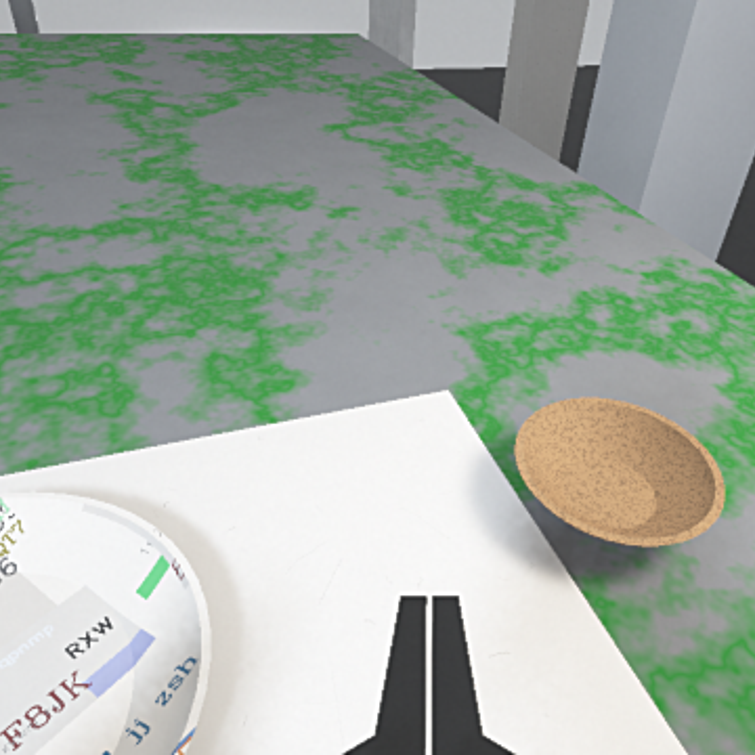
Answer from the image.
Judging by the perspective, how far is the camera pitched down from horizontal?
37 degrees
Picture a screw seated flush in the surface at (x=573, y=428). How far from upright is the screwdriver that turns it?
41 degrees
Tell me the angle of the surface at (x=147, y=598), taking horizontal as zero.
31 degrees
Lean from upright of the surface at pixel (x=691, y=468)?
46 degrees
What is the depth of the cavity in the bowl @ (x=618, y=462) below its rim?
0.021 m
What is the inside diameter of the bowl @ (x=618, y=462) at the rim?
0.095 m
